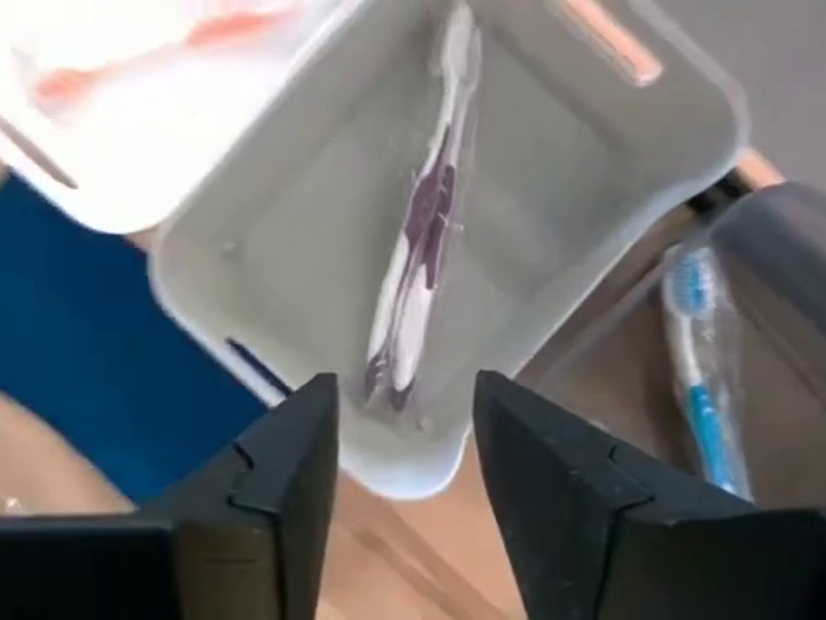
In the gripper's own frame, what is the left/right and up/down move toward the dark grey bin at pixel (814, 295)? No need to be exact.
Right 19 centimeters, down 3 centimeters.

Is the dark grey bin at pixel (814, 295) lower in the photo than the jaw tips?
No.

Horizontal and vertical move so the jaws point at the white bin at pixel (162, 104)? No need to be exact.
Left 11 centimeters, up 5 centimeters.

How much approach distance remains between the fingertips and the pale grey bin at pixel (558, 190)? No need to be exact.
Approx. 18 centimeters.

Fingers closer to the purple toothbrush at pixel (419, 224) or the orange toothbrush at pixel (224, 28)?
The purple toothbrush.

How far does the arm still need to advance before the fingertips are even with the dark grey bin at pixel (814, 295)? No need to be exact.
Approx. 14 centimeters.

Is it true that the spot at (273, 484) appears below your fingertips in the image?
Yes.

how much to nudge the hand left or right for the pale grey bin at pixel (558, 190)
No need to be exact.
Right 8 centimeters.

